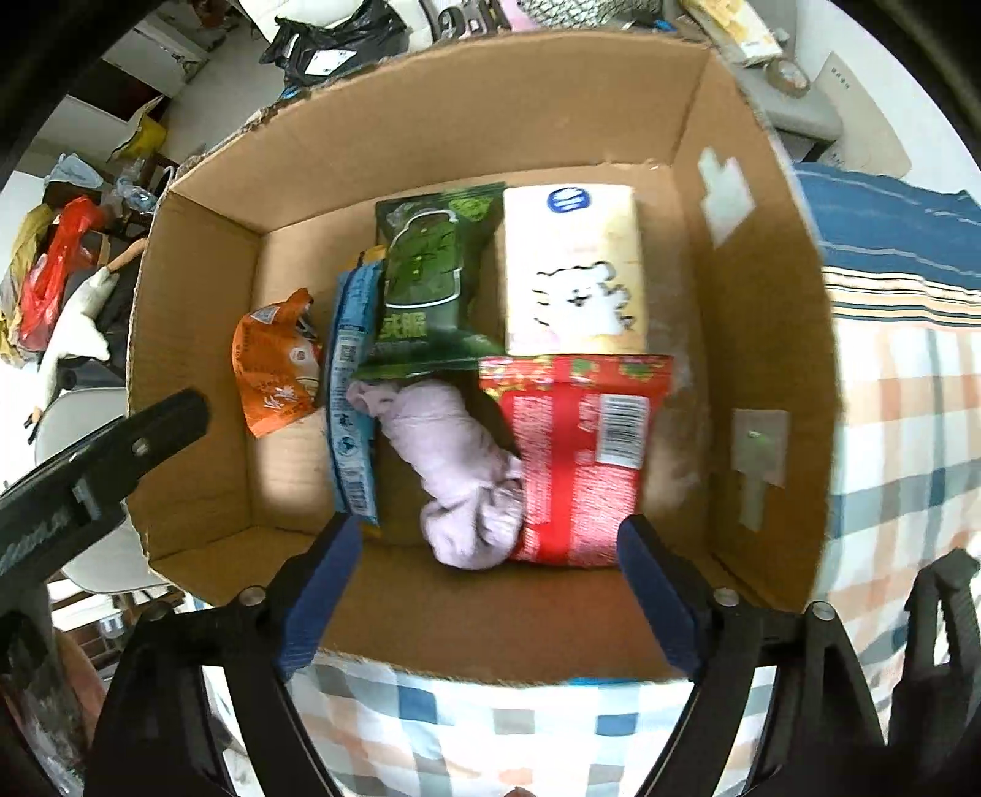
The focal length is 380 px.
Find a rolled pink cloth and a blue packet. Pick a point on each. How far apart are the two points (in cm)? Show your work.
Rolled pink cloth: at (460, 472), depth ~ 17.5 cm
Blue packet: at (350, 393), depth ~ 18.9 cm
Difference across the image ~ 7.1 cm
Depth difference = 18.9 - 17.5 = 1.4 cm
Straight-line distance = sqrt(difference across the image**2 + depth difference**2) = sqrt(7.1**2 + 1.4**2) = 7.2 cm
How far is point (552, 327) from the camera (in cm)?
15.3
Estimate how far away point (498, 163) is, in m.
0.194
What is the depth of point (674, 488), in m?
0.182
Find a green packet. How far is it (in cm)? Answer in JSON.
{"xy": [430, 282], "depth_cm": 16.6}
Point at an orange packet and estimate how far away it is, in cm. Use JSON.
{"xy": [276, 362], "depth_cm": 19.6}
